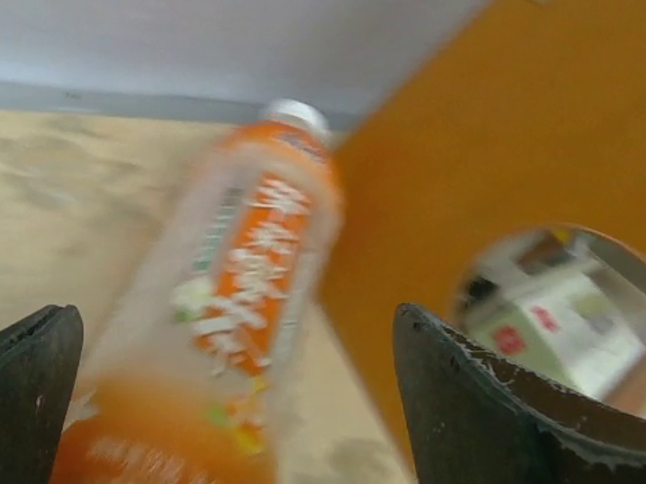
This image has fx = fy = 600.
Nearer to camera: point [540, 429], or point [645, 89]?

point [540, 429]

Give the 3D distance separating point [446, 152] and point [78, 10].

16.1 centimetres

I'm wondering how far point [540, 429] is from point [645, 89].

15.7 centimetres

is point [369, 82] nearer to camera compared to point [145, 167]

nope

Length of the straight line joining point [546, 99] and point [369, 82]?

21.5 centimetres

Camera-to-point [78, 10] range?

23.5 centimetres

